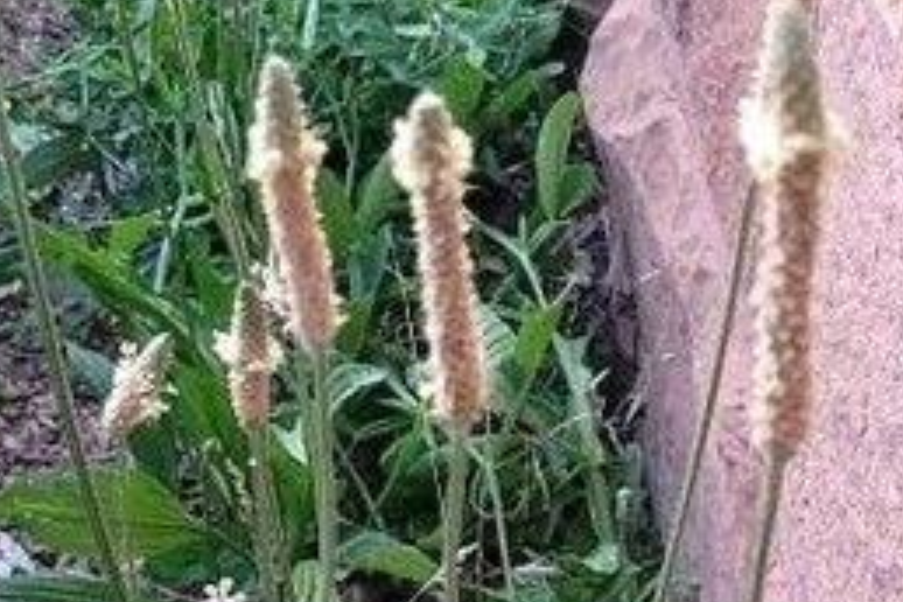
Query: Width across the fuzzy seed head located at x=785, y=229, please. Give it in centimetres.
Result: 0.9
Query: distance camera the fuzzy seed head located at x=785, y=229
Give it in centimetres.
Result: 61.0
